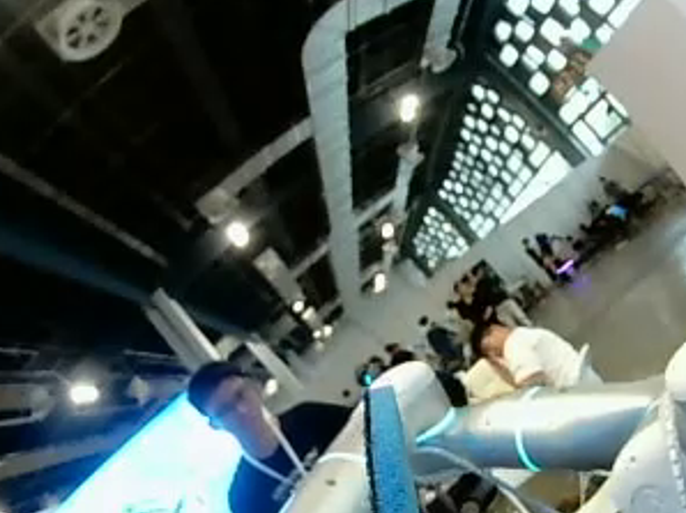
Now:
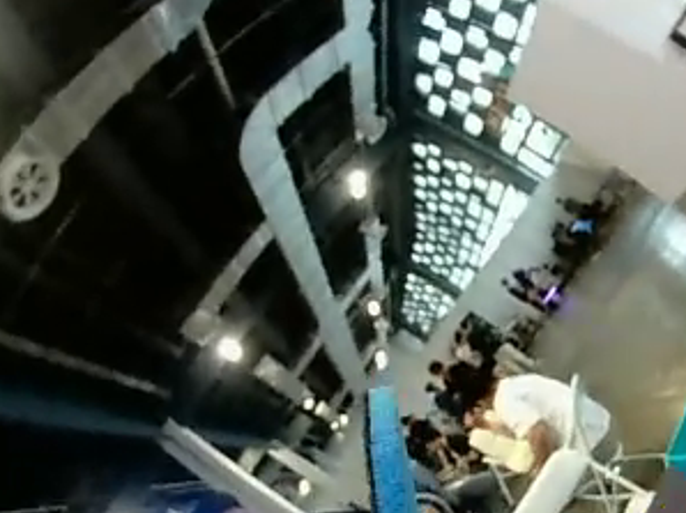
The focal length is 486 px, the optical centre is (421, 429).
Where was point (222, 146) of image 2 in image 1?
[287, 36]
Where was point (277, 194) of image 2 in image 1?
[327, 96]
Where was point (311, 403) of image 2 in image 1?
[301, 307]
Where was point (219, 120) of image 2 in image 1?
[293, 11]
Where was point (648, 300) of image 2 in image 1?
[659, 303]
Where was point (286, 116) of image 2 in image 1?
[359, 23]
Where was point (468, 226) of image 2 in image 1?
[503, 178]
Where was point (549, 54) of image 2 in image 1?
[640, 41]
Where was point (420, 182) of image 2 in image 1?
[468, 123]
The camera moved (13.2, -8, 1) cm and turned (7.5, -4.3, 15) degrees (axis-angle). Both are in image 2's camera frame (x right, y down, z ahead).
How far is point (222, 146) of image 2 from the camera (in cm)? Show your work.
Same point in image 1: (287, 36)
Lens distortion: too large to triangulate
Depth ≈ 466.0 cm
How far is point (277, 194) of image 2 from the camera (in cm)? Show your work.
Same point in image 1: (327, 96)
Lens distortion: too large to triangulate
Depth ≈ 562.0 cm
